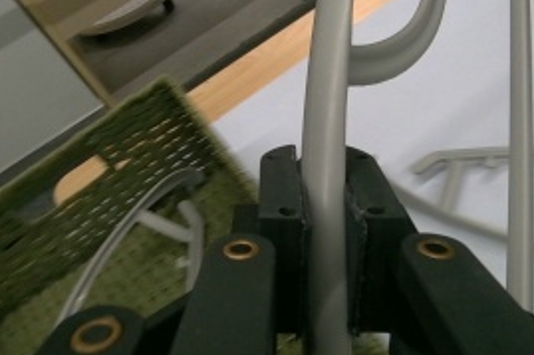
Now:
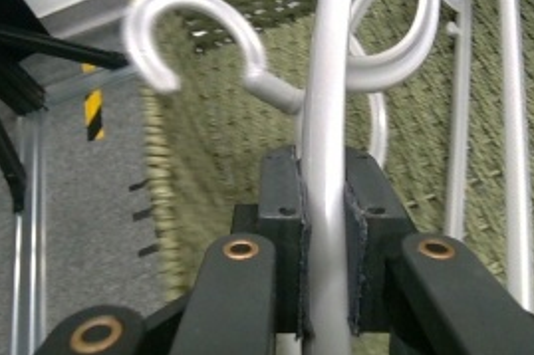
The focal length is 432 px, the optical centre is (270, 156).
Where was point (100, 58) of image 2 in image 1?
hidden
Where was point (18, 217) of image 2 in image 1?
out of view
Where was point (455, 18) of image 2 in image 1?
[190, 246]
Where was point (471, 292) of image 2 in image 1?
on the gripper
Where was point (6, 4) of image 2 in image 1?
out of view
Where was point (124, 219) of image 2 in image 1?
out of view
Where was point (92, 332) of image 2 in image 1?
on the gripper
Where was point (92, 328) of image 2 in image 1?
on the gripper
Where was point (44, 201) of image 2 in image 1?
out of view
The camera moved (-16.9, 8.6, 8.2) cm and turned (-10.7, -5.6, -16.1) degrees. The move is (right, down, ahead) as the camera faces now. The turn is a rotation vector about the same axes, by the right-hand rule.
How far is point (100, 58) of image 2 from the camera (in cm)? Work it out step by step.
In image 1: hidden, so can't triangulate
Depth ≈ 122.0 cm
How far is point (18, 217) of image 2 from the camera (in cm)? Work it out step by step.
In image 1: out of view, so can't triangulate
Depth ≈ 106.4 cm
